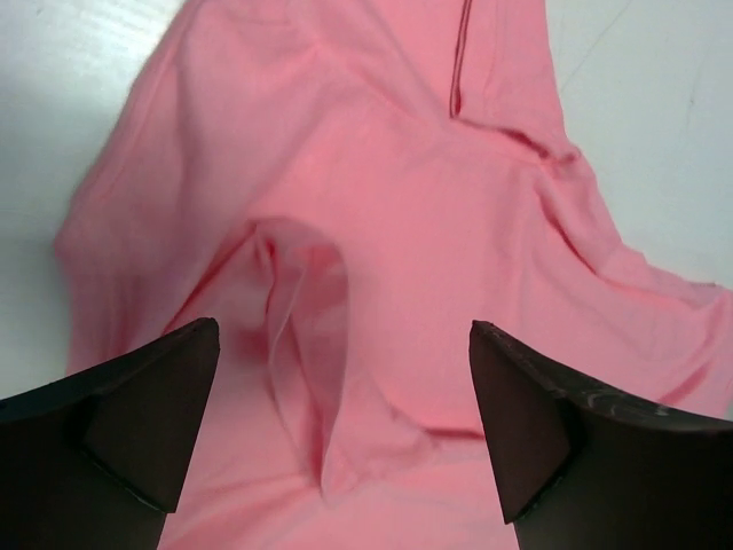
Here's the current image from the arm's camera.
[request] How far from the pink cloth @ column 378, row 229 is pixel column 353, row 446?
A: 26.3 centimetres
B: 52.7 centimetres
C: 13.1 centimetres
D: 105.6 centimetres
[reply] C
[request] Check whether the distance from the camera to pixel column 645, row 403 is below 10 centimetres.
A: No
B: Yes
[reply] B
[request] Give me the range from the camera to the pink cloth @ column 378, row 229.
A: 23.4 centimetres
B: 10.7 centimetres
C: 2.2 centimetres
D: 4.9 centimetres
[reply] A
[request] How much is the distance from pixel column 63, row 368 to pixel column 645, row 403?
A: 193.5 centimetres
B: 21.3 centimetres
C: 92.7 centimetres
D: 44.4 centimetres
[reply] B
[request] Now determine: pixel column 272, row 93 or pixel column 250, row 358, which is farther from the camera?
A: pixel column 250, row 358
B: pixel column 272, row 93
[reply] A
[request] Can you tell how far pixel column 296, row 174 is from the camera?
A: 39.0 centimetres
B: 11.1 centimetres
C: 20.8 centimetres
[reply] C
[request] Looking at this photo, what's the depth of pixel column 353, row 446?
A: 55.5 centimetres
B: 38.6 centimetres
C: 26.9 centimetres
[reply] C
